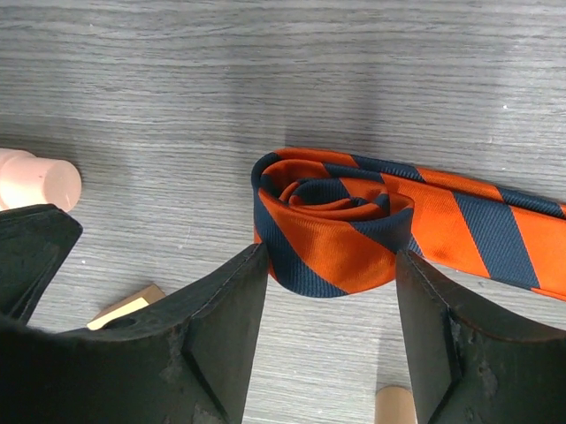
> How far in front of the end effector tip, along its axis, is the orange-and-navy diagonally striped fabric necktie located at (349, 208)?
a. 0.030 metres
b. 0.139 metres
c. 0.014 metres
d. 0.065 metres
c
